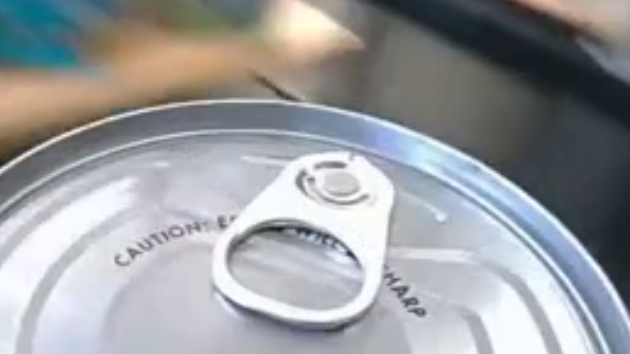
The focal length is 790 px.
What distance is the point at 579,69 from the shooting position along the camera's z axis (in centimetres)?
54.2

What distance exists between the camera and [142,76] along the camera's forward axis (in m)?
0.293

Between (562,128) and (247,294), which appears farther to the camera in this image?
(562,128)

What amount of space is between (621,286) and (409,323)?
11.50 inches

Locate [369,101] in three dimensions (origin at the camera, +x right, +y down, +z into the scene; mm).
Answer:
(26, -39, 436)

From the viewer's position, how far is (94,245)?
8.8cm

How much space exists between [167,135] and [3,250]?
2.7 centimetres

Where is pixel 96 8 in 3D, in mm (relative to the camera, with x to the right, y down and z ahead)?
(-79, -60, 281)

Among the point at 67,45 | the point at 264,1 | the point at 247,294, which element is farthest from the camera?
the point at 264,1

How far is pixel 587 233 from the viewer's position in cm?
38.4

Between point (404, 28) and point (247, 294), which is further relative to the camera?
point (404, 28)

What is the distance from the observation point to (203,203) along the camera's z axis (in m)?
0.095

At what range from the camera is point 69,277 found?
85 millimetres

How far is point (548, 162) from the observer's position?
437 mm

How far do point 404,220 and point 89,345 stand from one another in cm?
4.1

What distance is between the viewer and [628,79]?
0.536 m

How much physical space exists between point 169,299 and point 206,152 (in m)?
0.025

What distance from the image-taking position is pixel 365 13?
549mm

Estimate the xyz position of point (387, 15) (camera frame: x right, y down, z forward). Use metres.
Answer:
(0.044, -0.106, 0.555)

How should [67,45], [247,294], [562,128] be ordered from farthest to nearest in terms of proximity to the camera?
1. [562,128]
2. [67,45]
3. [247,294]

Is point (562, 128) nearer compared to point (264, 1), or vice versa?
point (264, 1)

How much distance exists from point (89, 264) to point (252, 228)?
0.063ft
